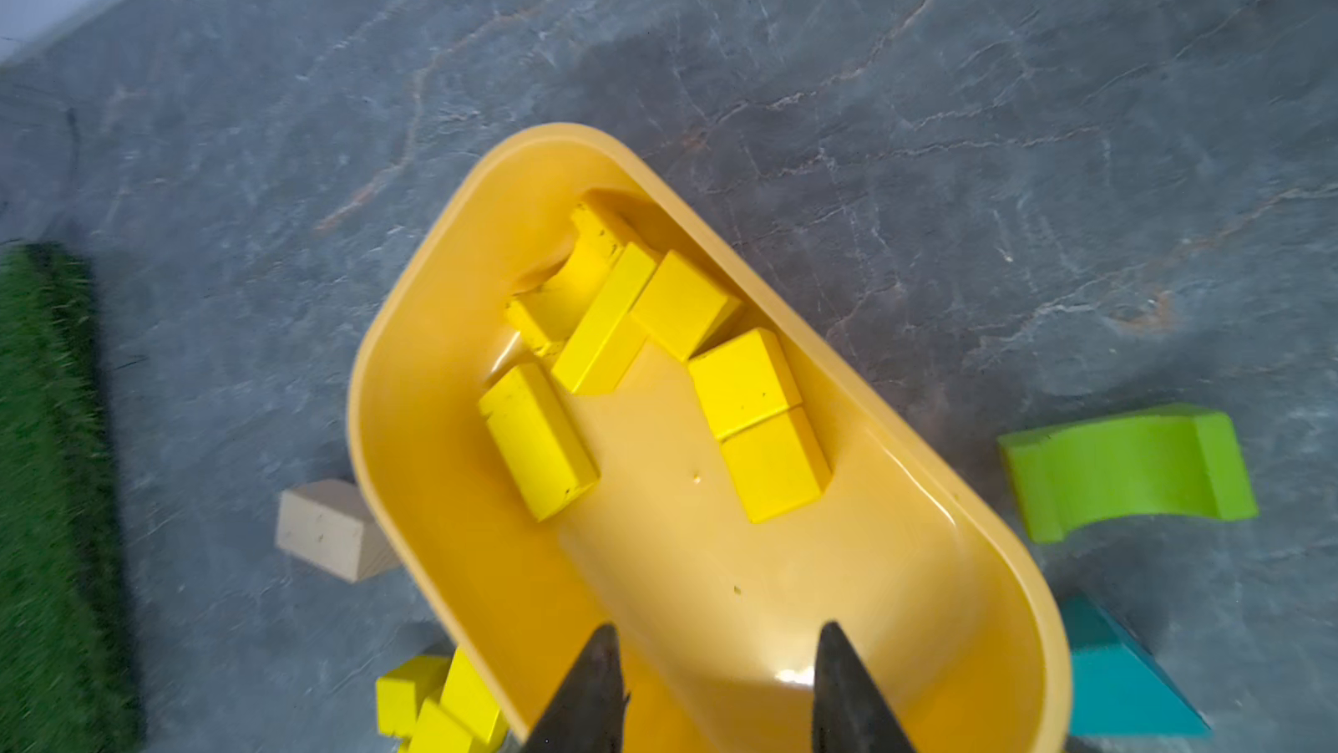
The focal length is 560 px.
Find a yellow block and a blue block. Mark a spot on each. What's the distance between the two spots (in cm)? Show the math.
Yellow block: pixel (526, 419), depth ≈ 25.1 cm
Blue block: pixel (1127, 701), depth ≈ 16.5 cm
Gap in the image plane ≈ 21.5 cm
Depth gap = 25.1 - 16.5 = 8.6 cm
Distance = √(gap in the image plane² + depth gap²) = √(21.5² + 8.6²) = 23.2 cm
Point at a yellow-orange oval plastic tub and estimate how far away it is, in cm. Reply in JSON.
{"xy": [721, 593], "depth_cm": 23.5}
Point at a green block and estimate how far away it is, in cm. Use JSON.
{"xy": [1155, 461], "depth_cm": 17.5}
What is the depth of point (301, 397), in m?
0.33
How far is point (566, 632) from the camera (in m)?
0.23
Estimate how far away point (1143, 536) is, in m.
0.19
